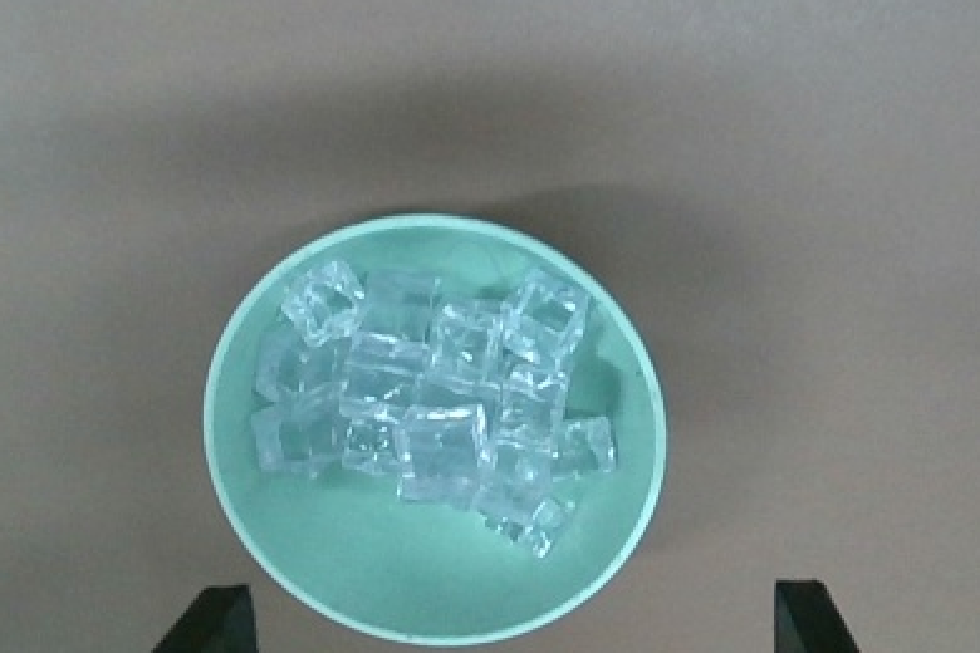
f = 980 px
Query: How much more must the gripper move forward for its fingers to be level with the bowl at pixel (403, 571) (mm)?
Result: ~143 mm
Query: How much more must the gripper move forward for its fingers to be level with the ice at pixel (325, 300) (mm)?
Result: ~137 mm
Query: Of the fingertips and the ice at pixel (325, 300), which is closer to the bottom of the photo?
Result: the fingertips
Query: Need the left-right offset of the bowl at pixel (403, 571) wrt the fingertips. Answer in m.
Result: left: 0.044 m
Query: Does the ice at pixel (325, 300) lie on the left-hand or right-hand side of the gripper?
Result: left
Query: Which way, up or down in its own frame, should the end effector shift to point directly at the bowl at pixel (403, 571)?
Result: down
